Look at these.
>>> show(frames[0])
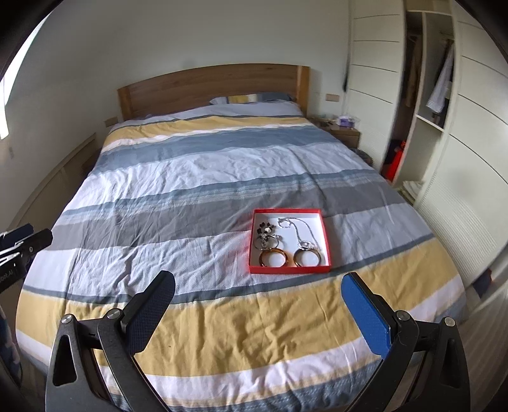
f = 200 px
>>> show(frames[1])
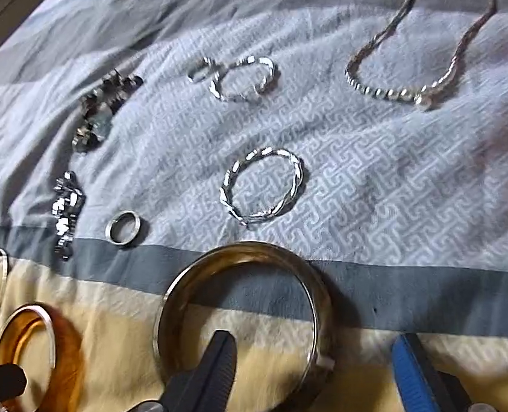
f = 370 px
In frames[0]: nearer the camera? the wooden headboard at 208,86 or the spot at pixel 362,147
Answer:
The wooden headboard at 208,86 is closer to the camera.
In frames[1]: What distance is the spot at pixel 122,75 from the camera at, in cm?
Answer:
Around 27.7 centimeters.
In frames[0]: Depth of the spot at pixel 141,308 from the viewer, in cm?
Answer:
Maybe 7.3 centimeters.
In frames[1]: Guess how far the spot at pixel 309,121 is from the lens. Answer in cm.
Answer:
The camera is 17.7 centimeters from the spot at pixel 309,121.
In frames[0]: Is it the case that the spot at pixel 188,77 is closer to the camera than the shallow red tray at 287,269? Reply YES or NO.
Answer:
NO
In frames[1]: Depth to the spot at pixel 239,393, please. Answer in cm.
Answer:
Depth: 12.5 centimeters.
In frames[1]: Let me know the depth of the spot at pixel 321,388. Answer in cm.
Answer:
11.3 centimeters or so.
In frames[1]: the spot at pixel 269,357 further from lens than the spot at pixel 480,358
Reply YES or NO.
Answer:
YES
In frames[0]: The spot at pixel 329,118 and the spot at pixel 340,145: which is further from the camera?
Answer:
The spot at pixel 329,118.
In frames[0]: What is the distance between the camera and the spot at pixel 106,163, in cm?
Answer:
Roughly 96.7 centimeters from the viewpoint.
